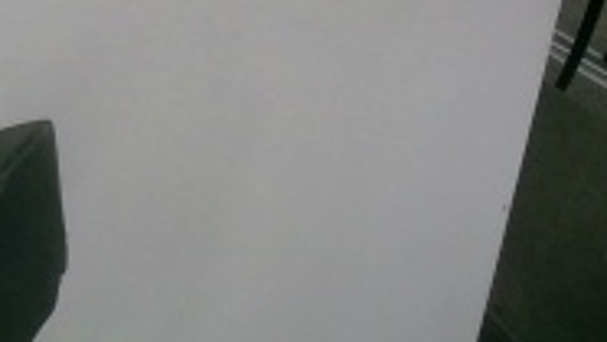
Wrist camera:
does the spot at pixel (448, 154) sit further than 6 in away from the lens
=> Yes
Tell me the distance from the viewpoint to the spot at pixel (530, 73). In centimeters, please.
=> 35 cm
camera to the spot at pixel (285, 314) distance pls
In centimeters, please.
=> 24 cm
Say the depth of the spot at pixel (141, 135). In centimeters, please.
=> 25 cm
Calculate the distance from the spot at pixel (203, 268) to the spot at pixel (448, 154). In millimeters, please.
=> 121 mm
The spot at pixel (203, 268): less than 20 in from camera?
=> Yes
